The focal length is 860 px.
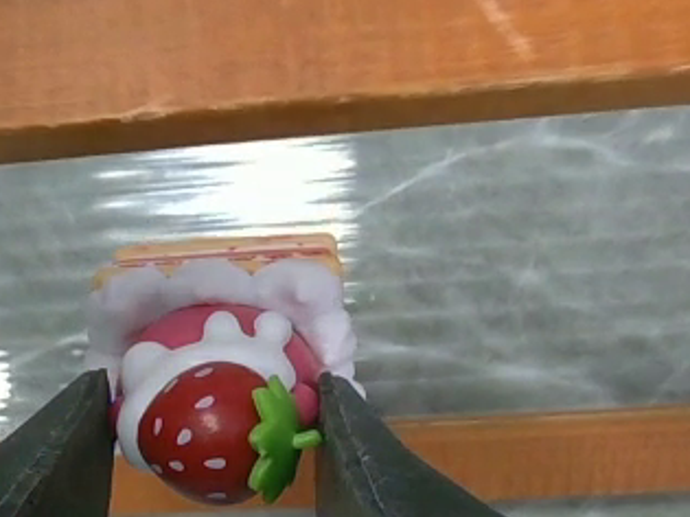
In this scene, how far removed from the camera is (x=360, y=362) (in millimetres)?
245

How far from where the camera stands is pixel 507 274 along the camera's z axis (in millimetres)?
253

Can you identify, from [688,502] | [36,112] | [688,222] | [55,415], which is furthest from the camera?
[688,222]

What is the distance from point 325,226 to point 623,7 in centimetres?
16.4

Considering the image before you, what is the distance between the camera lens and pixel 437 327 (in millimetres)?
248

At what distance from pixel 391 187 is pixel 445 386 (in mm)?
61

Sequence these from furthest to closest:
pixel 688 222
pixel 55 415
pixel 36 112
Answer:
pixel 688 222 > pixel 55 415 > pixel 36 112

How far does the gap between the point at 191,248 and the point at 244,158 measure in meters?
0.100

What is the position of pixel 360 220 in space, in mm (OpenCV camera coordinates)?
(4, -11, 257)

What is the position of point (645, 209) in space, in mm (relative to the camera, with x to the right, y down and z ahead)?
(85, -14, 258)

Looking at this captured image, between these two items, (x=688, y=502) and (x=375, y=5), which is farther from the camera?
(x=688, y=502)

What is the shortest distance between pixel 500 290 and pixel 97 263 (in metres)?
0.118

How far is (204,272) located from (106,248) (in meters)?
0.112

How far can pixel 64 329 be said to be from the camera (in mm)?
247

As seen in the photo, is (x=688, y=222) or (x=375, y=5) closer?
(x=375, y=5)

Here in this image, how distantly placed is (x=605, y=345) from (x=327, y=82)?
0.174 meters

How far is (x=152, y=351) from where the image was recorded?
135 mm

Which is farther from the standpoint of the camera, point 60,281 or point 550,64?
point 60,281

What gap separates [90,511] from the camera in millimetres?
115

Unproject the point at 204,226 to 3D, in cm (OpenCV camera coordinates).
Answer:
(-4.2, -0.9, 25.6)

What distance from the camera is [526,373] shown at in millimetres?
245

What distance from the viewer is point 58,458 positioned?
9.8 centimetres

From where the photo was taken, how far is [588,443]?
216 millimetres
